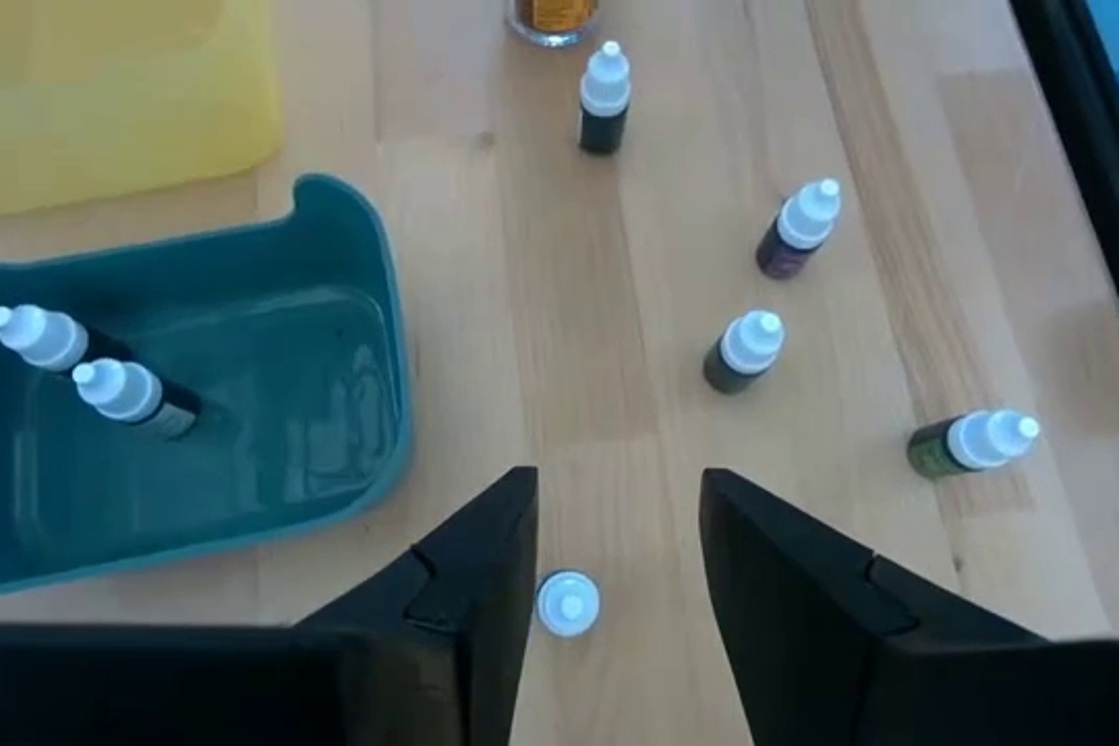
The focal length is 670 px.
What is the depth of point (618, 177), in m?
0.267
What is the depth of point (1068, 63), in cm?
28.3
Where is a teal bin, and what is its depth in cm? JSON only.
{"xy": [44, 498], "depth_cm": 22.4}
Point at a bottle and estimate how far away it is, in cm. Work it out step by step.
Pixel: (979, 438)
Endpoints: (968, 412), (979, 469)
Size in the image = √((979 − 968)² + (469 − 412)²) = 58 px
Actual size ≈ 1.8 cm
Depth = focal length × actual size ÷ size in the image = 670 × 1.8 ÷ 58 = 20.8 cm
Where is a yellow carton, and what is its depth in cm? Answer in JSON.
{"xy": [67, 100], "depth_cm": 20.3}
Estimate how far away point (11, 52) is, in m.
0.275
